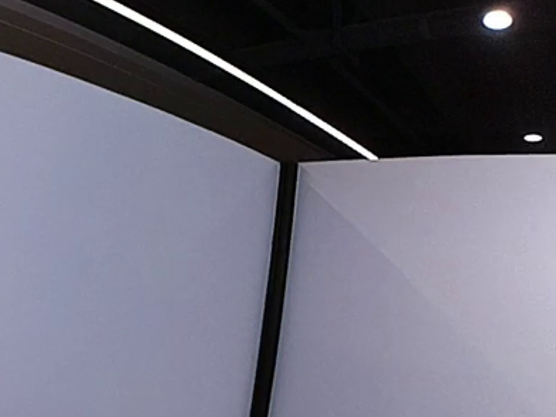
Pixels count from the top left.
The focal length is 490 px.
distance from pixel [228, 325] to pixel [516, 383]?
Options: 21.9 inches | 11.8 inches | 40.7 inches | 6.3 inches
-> 21.9 inches
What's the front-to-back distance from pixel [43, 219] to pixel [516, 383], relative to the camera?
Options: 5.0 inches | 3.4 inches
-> 5.0 inches
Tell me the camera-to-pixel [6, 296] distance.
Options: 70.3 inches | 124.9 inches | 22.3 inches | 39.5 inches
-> 22.3 inches
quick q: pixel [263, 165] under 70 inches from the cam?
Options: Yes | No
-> Yes
